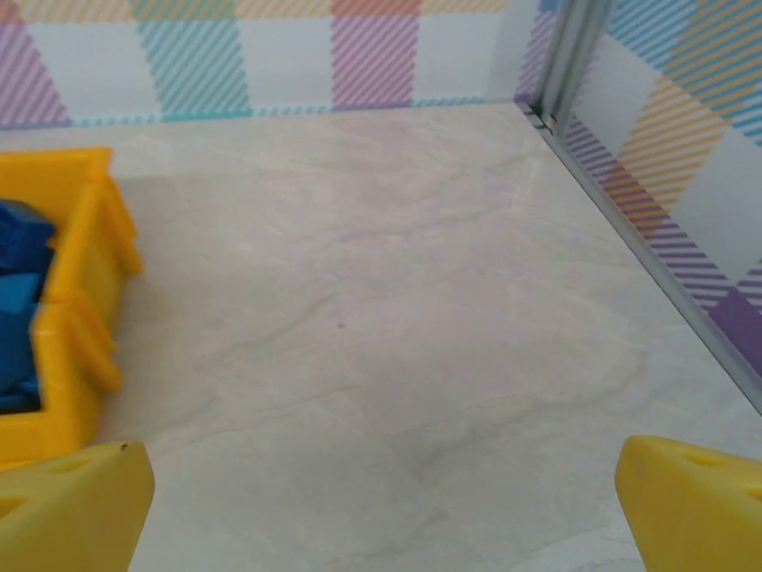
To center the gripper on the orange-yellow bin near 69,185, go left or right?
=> left
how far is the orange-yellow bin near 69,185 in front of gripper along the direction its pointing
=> 21.7 centimetres
